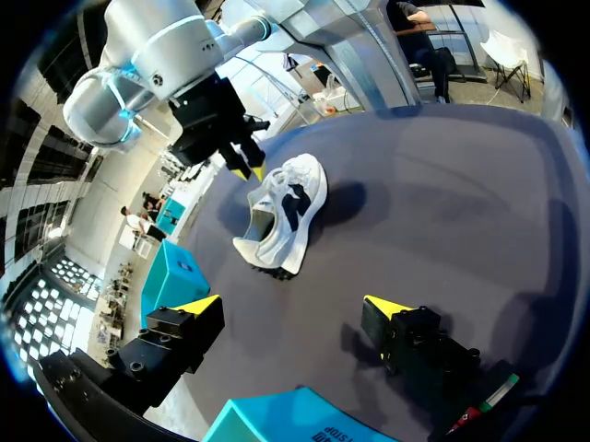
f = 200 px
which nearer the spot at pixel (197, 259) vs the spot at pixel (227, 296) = the spot at pixel (227, 296)
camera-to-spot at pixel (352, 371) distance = 20.2cm
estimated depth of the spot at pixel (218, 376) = 33.6cm
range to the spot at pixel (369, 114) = 45.6cm
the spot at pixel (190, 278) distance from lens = 49.9cm
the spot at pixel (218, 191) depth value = 93.2cm
